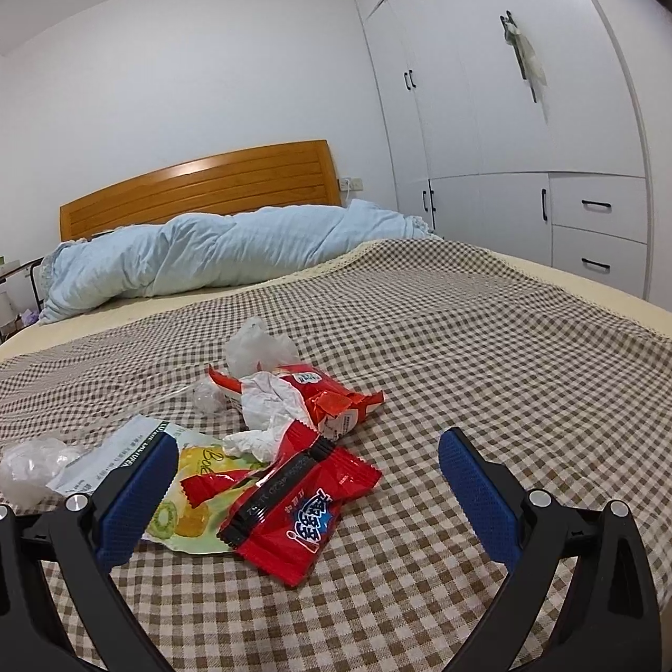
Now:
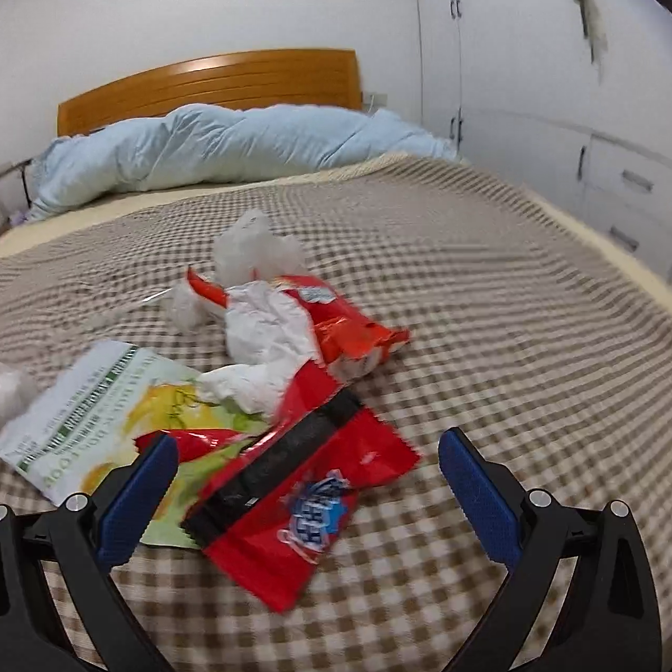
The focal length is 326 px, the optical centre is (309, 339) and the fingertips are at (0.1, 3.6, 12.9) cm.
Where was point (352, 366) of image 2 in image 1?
[336, 424]
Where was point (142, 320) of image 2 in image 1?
[172, 409]
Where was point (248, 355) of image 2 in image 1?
[260, 424]
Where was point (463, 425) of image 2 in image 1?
[426, 455]
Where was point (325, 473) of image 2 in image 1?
[314, 492]
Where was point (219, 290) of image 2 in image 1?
[234, 380]
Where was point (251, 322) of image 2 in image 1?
[260, 400]
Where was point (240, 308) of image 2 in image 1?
[251, 391]
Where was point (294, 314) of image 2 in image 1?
[291, 393]
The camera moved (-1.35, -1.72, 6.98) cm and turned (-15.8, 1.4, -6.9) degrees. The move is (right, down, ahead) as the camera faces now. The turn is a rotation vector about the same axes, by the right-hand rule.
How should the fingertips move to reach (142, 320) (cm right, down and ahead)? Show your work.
In image 1: (172, 409)
Lens distortion: too large to triangulate
Estimated depth ≈ 25.2 cm
Right of the camera ≈ -14.3 cm
Down from the camera ≈ -1.6 cm
From the fingertips = (right, down, depth) − fingertips = (-14.3, -1.6, 25.2) − (0.1, 3.6, 12.9) = (-14.4, -5.2, 12.3) cm
Between the fingers? no
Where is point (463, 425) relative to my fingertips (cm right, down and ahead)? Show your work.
In image 1: (426, 455)
Lens distortion: too large to triangulate
Estimated depth ≈ 16.4 cm
Right of the camera ≈ 8.6 cm
Down from the camera ≈ 4.8 cm
From the fingertips = (right, down, depth) − fingertips = (8.6, 4.8, 16.4) − (0.1, 3.6, 12.9) = (8.5, 1.2, 3.5) cm
Between the fingers? no
